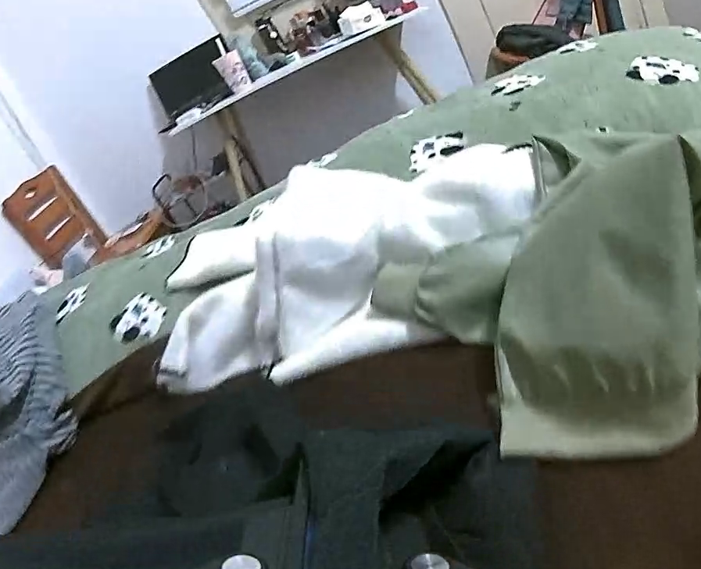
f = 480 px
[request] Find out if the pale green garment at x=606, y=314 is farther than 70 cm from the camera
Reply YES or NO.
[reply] NO.
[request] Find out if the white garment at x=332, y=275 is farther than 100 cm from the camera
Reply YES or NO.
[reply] NO.
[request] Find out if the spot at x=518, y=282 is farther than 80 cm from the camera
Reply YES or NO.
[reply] NO.
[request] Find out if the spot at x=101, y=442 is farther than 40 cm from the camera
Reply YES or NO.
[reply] YES.
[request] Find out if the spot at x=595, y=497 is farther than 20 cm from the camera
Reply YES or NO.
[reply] YES.
